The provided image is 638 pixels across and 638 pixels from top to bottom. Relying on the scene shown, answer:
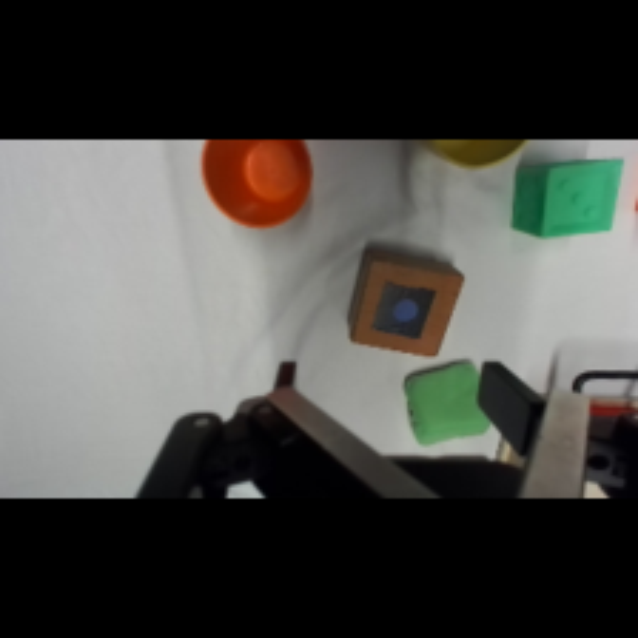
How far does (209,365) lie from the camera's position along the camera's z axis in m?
0.403

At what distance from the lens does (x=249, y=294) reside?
36.9 cm

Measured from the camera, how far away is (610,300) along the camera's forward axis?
363 millimetres

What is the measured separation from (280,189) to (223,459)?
0.919 feet

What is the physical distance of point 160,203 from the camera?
33.5 centimetres

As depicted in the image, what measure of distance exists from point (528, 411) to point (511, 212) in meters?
0.284

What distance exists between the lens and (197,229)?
34.4 cm

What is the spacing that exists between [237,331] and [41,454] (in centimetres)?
33.3

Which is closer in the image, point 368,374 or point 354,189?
point 354,189

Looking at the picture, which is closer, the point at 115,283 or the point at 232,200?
the point at 232,200

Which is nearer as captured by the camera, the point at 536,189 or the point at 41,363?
the point at 536,189

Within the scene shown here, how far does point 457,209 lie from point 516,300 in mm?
119

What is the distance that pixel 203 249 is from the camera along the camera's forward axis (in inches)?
13.83

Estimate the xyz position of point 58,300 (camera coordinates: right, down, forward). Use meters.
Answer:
(-0.285, -0.025, 0.375)

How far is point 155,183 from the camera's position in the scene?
32.8 centimetres

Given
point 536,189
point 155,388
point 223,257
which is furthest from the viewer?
point 155,388

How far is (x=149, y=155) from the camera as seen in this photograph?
31.9cm

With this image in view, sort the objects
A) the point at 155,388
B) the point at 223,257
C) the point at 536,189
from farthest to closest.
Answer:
1. the point at 155,388
2. the point at 223,257
3. the point at 536,189

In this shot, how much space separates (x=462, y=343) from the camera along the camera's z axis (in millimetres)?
385

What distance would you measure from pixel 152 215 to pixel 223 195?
3.67 inches

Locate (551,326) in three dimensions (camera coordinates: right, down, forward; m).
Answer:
(0.251, 0.003, 0.375)

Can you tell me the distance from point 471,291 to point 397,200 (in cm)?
12.4

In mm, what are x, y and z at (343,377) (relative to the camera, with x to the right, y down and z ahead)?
(27, 64, 405)
